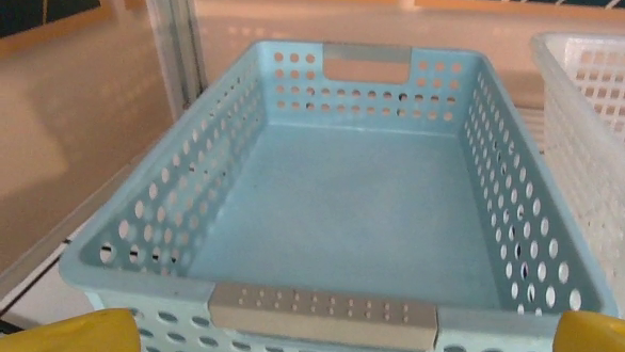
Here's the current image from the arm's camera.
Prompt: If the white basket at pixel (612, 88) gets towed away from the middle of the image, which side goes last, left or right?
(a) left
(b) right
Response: a

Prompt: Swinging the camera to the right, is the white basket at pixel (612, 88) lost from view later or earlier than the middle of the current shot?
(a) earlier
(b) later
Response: b

